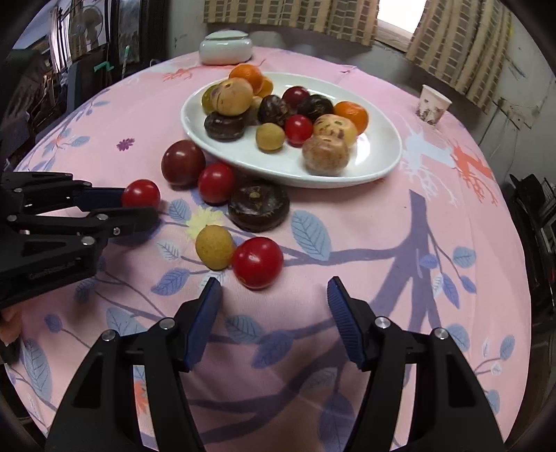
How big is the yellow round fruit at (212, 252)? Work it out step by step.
True size ≈ 2.8 cm
Opposite edges: (208, 268), (220, 226)
Size in pixels = √((220 - 208)² + (268 - 226)²) = 44 px
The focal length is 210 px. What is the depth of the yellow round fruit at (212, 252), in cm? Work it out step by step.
Distance from the camera = focal length · true size / size in pixels = 210 · 2.8 / 44 = 13.4 cm
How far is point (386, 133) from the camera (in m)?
0.22
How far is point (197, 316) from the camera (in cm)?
8.3
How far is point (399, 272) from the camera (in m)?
0.15
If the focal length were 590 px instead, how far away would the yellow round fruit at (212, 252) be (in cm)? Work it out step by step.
Distance from the camera = focal length · true size / size in pixels = 590 · 2.8 / 44 = 37.5 cm
